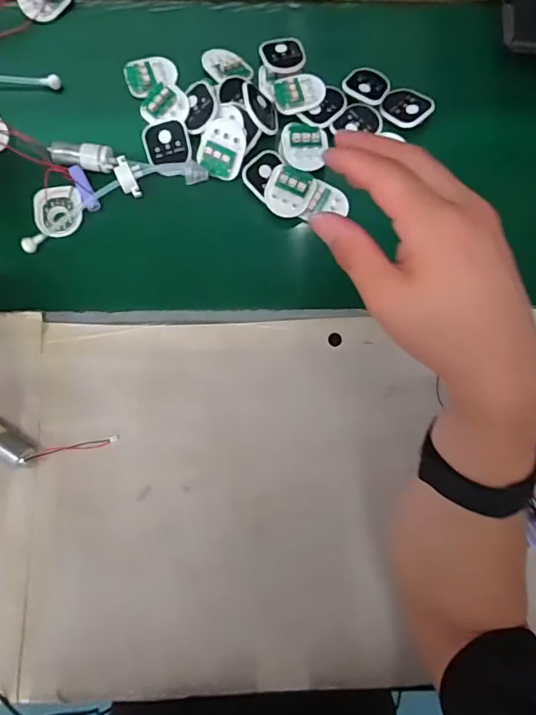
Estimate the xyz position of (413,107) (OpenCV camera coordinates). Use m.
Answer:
(0.167, -0.286, 0.528)

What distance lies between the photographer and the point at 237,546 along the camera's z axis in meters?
0.42

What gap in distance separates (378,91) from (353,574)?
518 millimetres

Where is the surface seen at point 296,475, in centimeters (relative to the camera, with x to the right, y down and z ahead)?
(2.7, 11.1, 43.5)

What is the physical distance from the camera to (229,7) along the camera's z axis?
57.0cm

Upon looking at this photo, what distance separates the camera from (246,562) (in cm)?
42.3

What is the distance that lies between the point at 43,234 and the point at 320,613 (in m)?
0.46

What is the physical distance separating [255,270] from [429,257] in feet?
1.00

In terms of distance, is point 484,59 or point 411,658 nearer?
point 411,658

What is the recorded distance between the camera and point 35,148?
498 millimetres

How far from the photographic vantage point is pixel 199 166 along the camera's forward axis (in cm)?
50.1

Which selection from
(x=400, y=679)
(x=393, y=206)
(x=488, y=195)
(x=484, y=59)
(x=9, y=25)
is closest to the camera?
(x=393, y=206)

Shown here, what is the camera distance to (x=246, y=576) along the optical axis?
1.380 feet

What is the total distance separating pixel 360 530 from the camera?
0.42 metres

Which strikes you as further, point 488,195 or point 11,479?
point 488,195

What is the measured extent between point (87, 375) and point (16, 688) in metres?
0.27

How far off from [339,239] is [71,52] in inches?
19.62

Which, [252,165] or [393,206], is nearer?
[393,206]

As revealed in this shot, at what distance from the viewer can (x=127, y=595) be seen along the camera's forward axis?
0.41 m

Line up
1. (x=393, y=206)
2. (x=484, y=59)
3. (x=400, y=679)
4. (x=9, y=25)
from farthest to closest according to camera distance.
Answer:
(x=484, y=59)
(x=9, y=25)
(x=400, y=679)
(x=393, y=206)

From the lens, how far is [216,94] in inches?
20.05

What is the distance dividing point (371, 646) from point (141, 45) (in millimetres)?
696

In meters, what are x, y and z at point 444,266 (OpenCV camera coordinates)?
(0.085, -0.044, 0.221)
